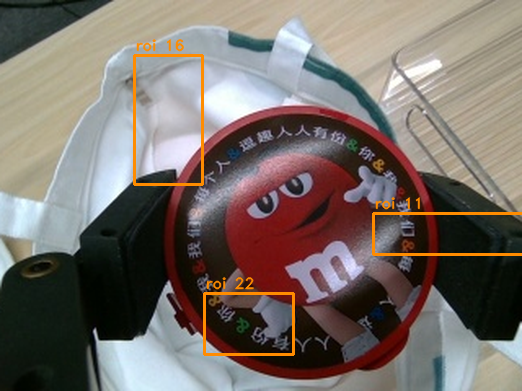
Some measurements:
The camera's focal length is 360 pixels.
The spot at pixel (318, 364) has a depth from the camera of 77 millimeters.
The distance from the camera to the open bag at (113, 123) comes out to 260 millimeters.
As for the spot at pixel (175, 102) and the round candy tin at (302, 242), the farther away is the spot at pixel (175, 102).
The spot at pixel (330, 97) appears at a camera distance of 238 millimeters.
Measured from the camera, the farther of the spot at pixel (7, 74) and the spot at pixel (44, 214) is the spot at pixel (7, 74).
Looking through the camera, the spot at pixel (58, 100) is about 352 millimeters away.
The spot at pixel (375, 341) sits 78 millimeters from the camera.
